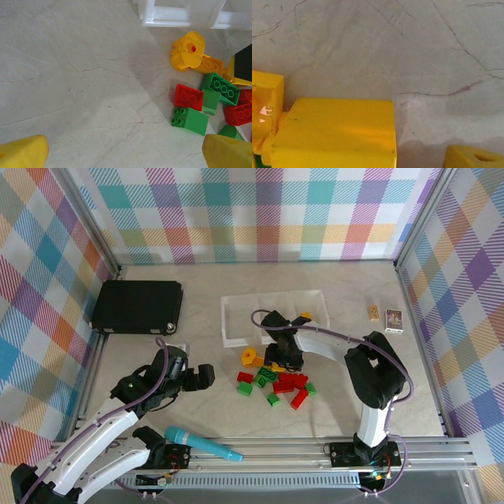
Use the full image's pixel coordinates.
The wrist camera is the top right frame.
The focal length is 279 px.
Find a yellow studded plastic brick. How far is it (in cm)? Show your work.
Location: (333, 161)
Edge pixels: (270, 161), (396, 161)
Size in the image = 396 − 270 = 126 px
True size ≈ 3.8 cm
Depth = focal length × true size / size in the image = 279 × 3.8 / 126 = 8.4 cm
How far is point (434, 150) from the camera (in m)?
0.114
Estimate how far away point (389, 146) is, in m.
0.083
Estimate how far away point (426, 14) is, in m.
0.094
